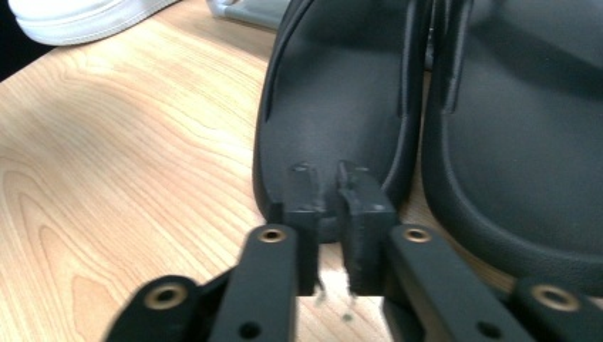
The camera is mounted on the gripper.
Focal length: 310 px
Estimate depth: the spot at pixel (522,258). Report lengths in centimetres. No need to be exact.
=> Maybe 10 centimeters.
Give me the depth of the spot at pixel (292,49). Report lengths in centimetres. No need to be exact.
=> It's about 20 centimeters away.
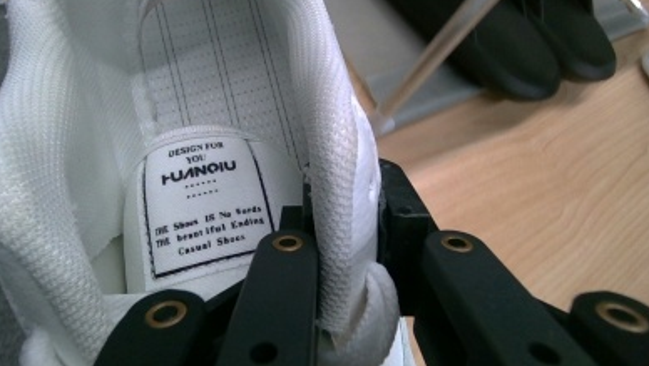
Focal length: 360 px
Estimate depth: the shoe at (209,89). Report lengths in centimetres. No need to be exact.
=> Maybe 16 centimeters.
Give me the depth of the spot at pixel (561,144). Report lengths in centimetres. No need to be exact.
=> It's about 33 centimeters away.
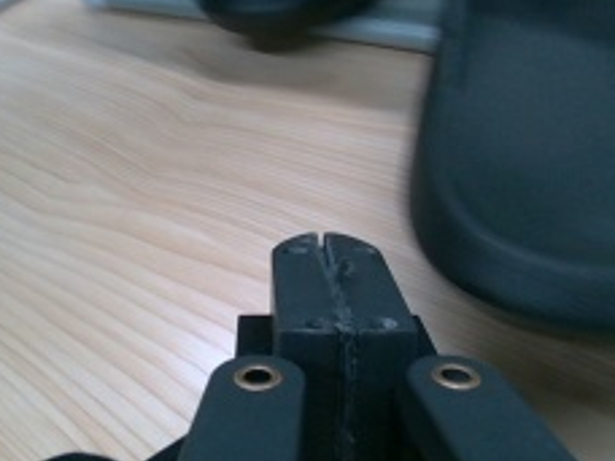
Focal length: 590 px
Estimate depth: the spot at pixel (66,443). Report lengths in centimetres. No need to be exact.
=> Maybe 16 centimeters.
Give me the depth of the spot at pixel (373,111). Report lengths in centimetres. No need to be exact.
=> It's about 23 centimeters away.
